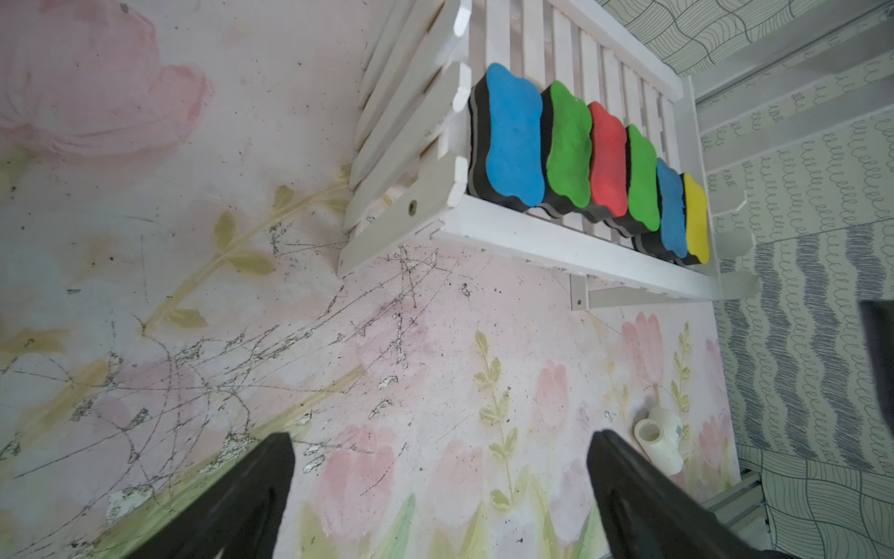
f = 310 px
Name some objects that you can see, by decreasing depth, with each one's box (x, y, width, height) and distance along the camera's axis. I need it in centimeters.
- white slatted rack: [338, 0, 419, 310], 25.5 cm
- blue sponge eraser: [657, 158, 31, 100], 23.1 cm
- green sponge eraser: [606, 124, 54, 113], 21.2 cm
- green sponge eraser: [541, 81, 51, 136], 18.4 cm
- blue sponge eraser: [469, 64, 76, 147], 16.2 cm

